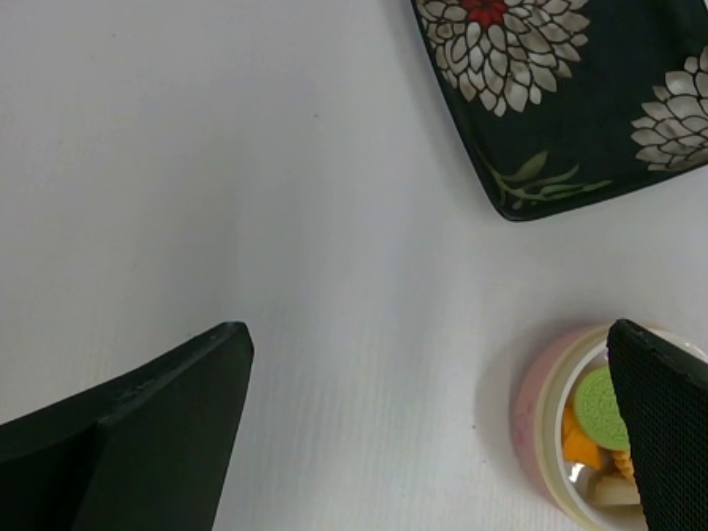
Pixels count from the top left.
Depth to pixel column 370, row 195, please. Depth: 36.0 centimeters.
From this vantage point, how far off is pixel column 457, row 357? 35.4 centimeters.
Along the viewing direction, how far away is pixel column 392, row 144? Estimated at 36.5 centimeters.
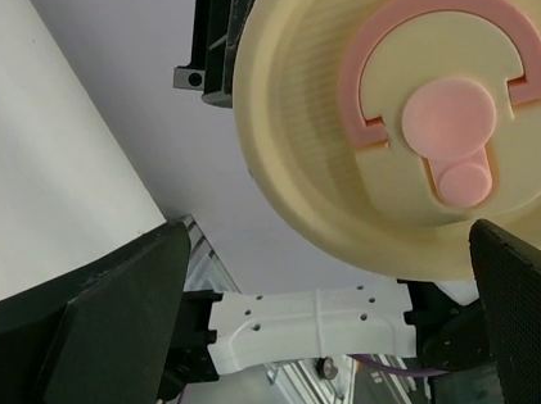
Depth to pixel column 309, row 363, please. Depth: 101.3 centimeters.
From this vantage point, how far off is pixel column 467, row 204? 13.4 centimeters.
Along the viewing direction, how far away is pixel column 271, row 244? Estimated at 84.0 centimeters.
